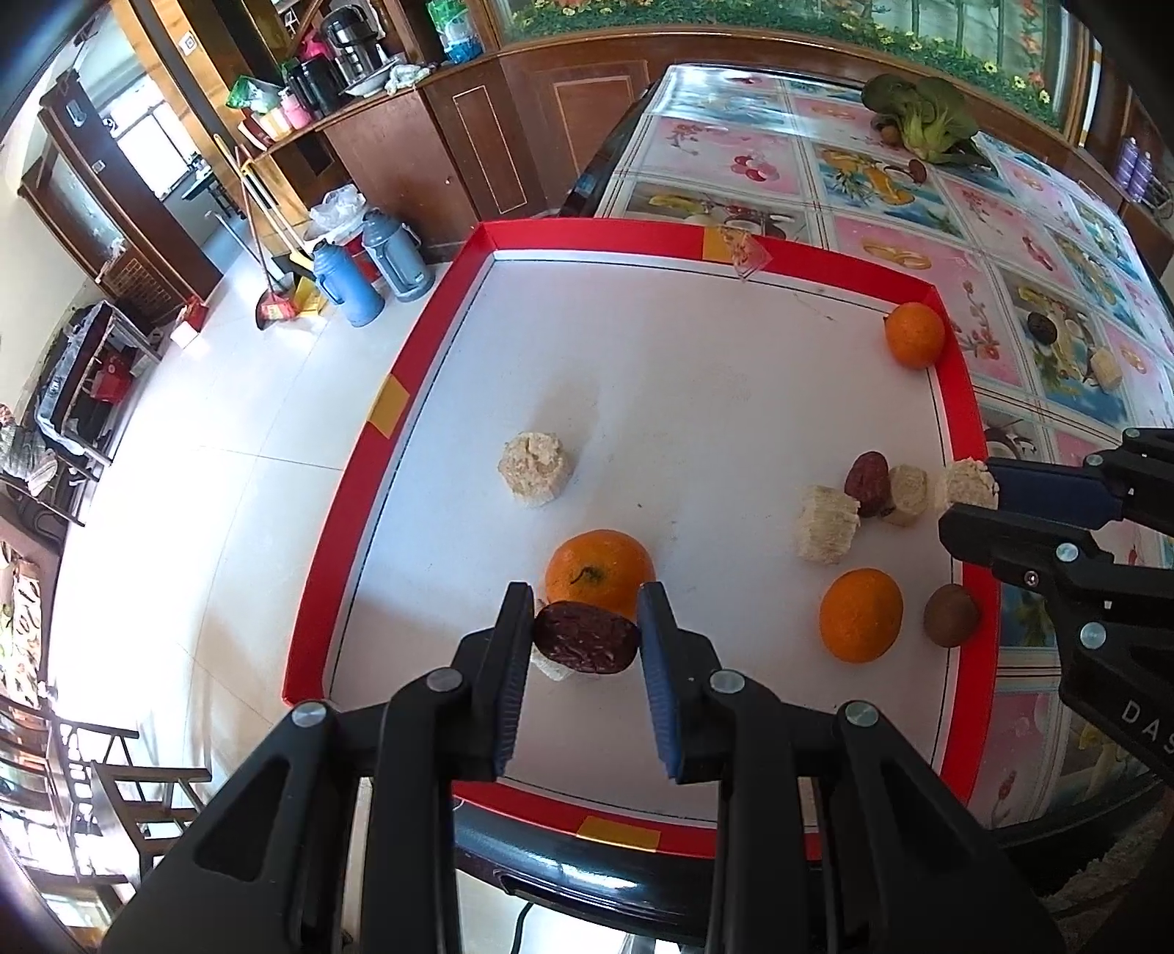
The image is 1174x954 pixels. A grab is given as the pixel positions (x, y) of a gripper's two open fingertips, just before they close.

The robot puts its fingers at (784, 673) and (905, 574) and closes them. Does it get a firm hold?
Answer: Yes

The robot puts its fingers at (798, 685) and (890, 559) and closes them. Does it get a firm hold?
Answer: Yes

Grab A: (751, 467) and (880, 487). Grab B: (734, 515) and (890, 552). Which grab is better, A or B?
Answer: B

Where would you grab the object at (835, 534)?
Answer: [[765, 522], [865, 546]]

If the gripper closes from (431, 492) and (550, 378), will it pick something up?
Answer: No

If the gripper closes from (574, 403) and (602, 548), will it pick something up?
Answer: No

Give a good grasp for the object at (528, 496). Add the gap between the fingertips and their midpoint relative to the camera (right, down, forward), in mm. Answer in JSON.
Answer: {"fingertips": [[486, 505], [592, 447]], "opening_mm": 48, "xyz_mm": [-17, -3, 178]}

